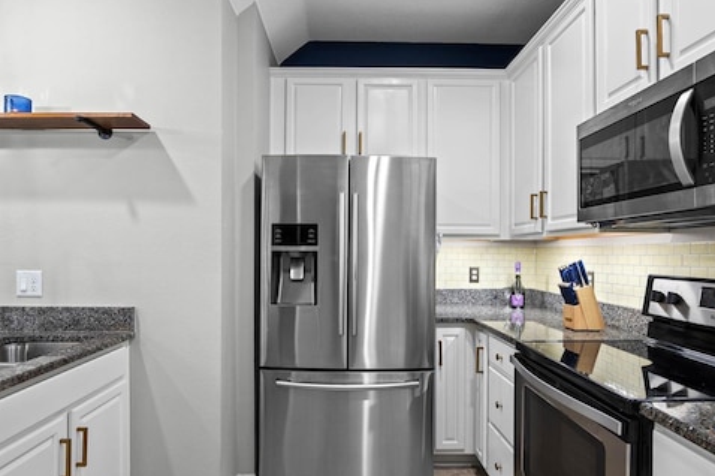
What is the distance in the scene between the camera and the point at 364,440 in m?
2.88

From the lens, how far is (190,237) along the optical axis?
2583 millimetres

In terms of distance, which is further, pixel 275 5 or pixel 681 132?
pixel 275 5

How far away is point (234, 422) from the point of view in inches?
114

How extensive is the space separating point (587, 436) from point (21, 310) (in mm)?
2320

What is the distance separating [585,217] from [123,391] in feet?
6.74

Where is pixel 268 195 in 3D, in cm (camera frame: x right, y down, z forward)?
(-45, -21, 290)

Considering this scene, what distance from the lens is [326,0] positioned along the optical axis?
3.30 meters

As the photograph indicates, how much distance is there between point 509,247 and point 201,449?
2.32m

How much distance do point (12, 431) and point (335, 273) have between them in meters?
1.58

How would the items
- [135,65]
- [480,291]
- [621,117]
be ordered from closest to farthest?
1. [621,117]
2. [135,65]
3. [480,291]

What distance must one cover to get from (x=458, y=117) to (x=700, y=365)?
2.15 meters

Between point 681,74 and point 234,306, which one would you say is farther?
point 234,306

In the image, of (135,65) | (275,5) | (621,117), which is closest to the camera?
(621,117)

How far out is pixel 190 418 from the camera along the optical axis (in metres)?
2.58

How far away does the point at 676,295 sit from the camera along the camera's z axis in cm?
216

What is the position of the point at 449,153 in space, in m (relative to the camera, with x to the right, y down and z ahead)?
(0.57, -0.52, 3.57)

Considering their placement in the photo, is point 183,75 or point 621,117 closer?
point 621,117

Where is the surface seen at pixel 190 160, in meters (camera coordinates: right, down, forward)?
(-0.75, -0.35, 2.58)

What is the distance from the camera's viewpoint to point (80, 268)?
2.55 m

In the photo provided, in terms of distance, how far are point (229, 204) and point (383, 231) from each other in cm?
77

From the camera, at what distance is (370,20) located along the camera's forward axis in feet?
11.7

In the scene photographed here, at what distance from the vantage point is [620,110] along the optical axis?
2.01 m
